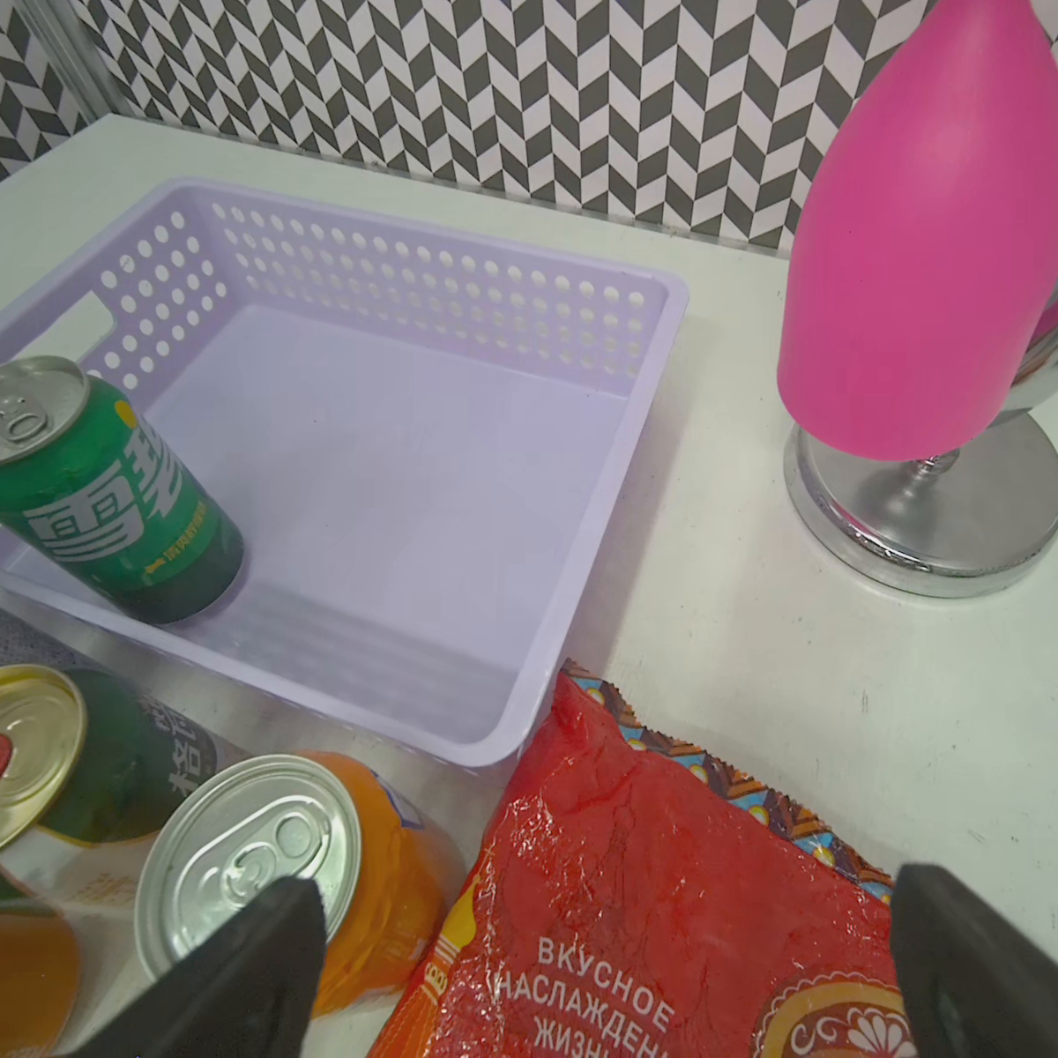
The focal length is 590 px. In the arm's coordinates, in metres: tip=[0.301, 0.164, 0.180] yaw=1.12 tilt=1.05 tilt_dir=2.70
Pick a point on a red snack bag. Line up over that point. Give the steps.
Red snack bag: at (645, 927)
Where the gripper would land: (582, 932)
Offset right in the picture ~ 0.022 m
Offset up in the picture ~ 0.002 m
Picture right, in the arm's axes = (cos(yaw), sin(yaw)) = (cos(1.12), sin(1.12)) = (0.436, 0.900)
Picture up, in the arm's axes = (-sin(yaw), cos(yaw)) = (-0.900, 0.436)
Move = offset right * picture right + offset up * picture up = 0.022 * (0.436, 0.900) + 0.002 * (-0.900, 0.436) = (0.008, 0.021) m
New position = tip + move = (0.301, 0.164) + (0.008, 0.021) = (0.309, 0.185) m
Distance to move = sqrt(0.008**2 + 0.021**2) = 0.022 m
Lined up already (within 0.02 m)? 0.022 >= 0.02, so no
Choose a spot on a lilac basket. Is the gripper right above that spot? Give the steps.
Lilac basket: at (398, 383)
Where the gripper would land: (582, 932)
Offset right in the picture ~ -0.112 m
Offset up in the picture ~ 0.280 m
Picture right, in the arm's axes = (cos(yaw), sin(yaw)) = (cos(1.12), sin(1.12)) = (0.436, 0.900)
Picture up, in the arm's axes = (-sin(yaw), cos(yaw)) = (-0.900, 0.436)
Move = offset right * picture right + offset up * picture up = -0.112 * (0.436, 0.900) + 0.280 * (-0.900, 0.436) = (-0.301, 0.021) m
New position = tip + move = (0.301, 0.164) + (-0.301, 0.021) = (0.000, 0.185) m
Distance to move = sqrt((-0.301)**2 + 0.021**2) = 0.302 m
Lined up (within 0.02 m)? 0.302 >= 0.02, so no
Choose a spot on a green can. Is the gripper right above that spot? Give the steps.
Green can: at (46, 443)
Where the gripper would land: (582, 932)
Offset right in the picture ~ -0.198 m
Offset up in the picture ~ 0.140 m
Picture right, in the arm's axes = (cos(yaw), sin(yaw)) = (cos(1.12), sin(1.12)) = (0.436, 0.900)
Picture up, in the arm's axes = (-sin(yaw), cos(yaw)) = (-0.900, 0.436)
Move = offset right * picture right + offset up * picture up = -0.198 * (0.436, 0.900) + 0.140 * (-0.900, 0.436) = (-0.212, -0.117) m
New position = tip + move = (0.301, 0.164) + (-0.212, -0.117) = (0.089, 0.047) m
Distance to move = sqrt((-0.212)**2 + (-0.117)**2) = 0.242 m
Lined up (within 0.02 m)? 0.242 >= 0.02, so no
